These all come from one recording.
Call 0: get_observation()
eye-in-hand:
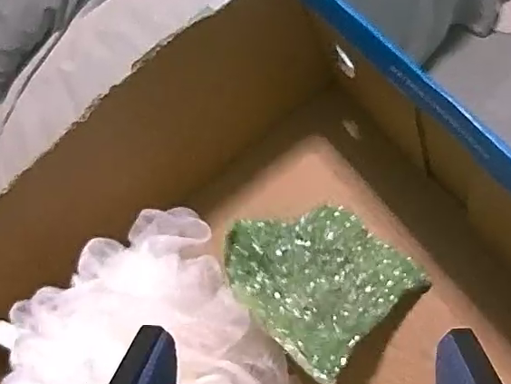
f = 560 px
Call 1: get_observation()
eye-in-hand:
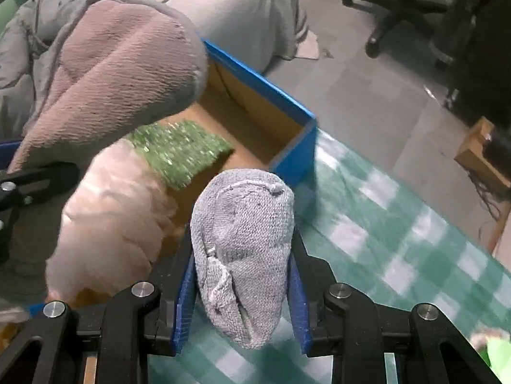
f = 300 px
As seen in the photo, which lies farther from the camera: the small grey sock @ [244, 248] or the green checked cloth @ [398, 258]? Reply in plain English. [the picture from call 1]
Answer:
The green checked cloth is further.
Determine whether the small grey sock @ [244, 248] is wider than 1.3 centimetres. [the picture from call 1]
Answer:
Yes.
